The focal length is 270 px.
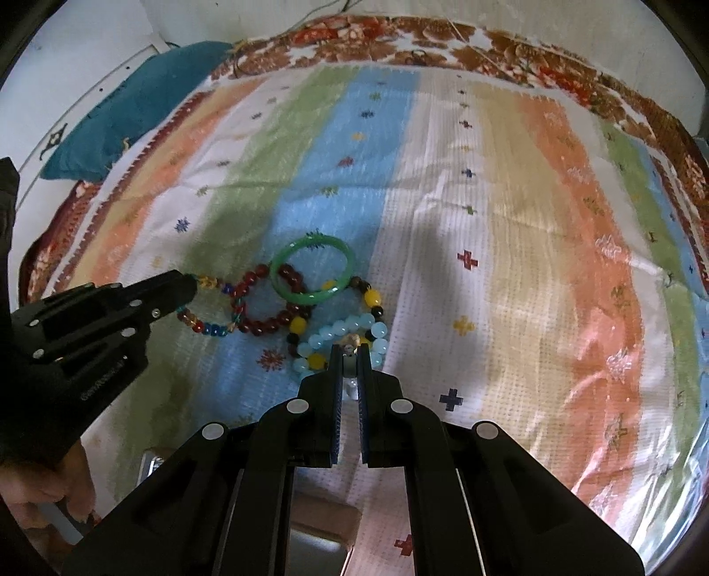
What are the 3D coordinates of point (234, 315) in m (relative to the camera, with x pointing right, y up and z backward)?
(-0.106, -0.022, -0.225)

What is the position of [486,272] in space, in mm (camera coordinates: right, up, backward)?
(111, 14, -210)

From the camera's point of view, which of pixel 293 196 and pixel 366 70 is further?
pixel 366 70

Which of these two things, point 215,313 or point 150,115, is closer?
point 215,313

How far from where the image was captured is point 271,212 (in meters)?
0.272

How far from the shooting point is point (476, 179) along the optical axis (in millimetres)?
255

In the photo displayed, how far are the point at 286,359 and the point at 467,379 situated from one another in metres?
0.137

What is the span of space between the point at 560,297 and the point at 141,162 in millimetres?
736

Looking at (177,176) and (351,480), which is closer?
(351,480)

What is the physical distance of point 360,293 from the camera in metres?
0.221

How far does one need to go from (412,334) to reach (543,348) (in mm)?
113

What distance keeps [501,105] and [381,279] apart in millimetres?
392

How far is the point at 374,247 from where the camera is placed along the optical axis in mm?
237

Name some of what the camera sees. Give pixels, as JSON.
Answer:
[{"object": "gold charm", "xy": [350, 341]}, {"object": "small box", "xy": [319, 532]}]

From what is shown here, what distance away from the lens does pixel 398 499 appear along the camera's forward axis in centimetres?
14.6

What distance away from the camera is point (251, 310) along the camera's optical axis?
0.227 m

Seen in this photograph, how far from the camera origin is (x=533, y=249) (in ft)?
0.699

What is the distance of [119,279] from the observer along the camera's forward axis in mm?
262
